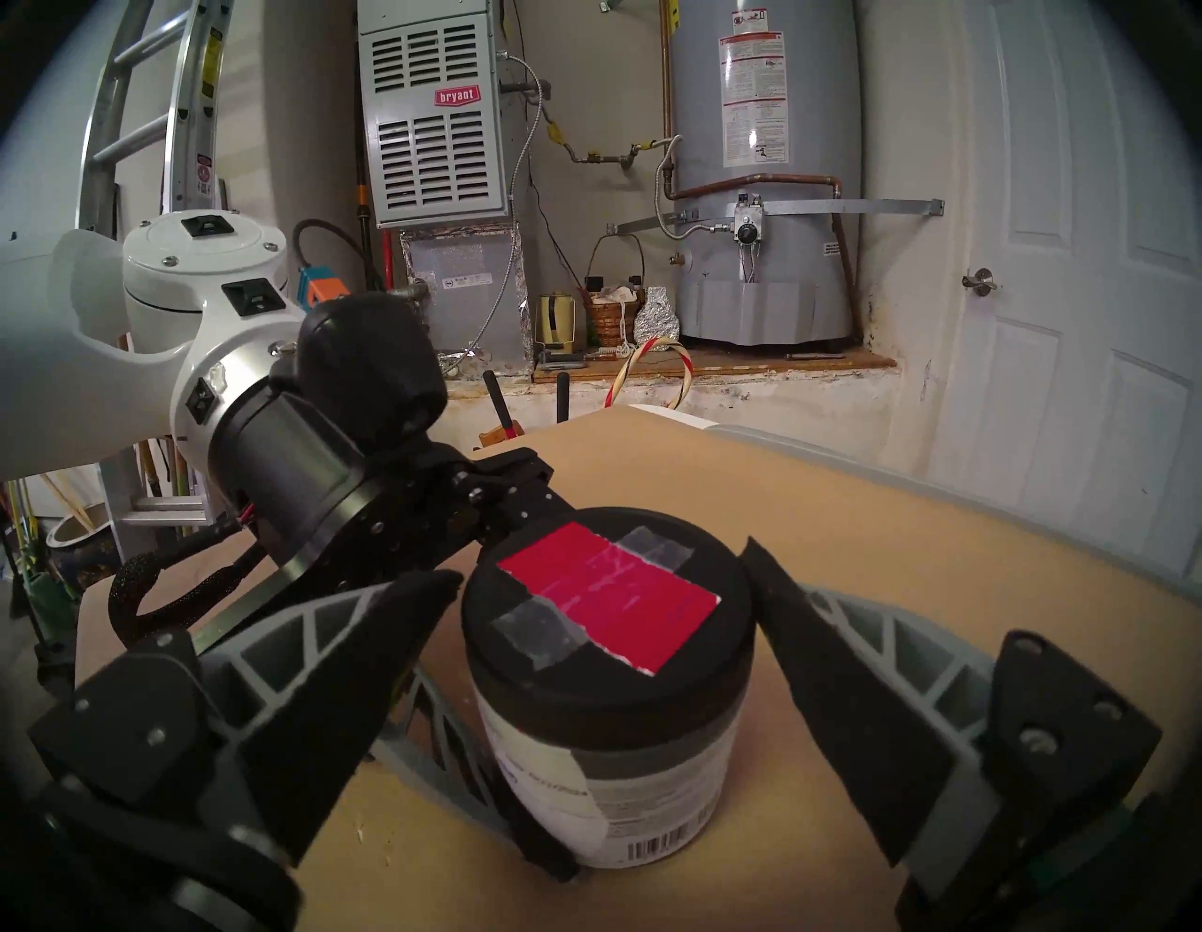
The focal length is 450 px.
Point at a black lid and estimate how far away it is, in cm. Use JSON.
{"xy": [590, 700], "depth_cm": 8.0}
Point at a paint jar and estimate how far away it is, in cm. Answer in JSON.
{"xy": [611, 629], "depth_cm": 9.2}
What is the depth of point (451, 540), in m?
0.164
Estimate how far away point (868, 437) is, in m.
1.416
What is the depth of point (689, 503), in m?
0.299
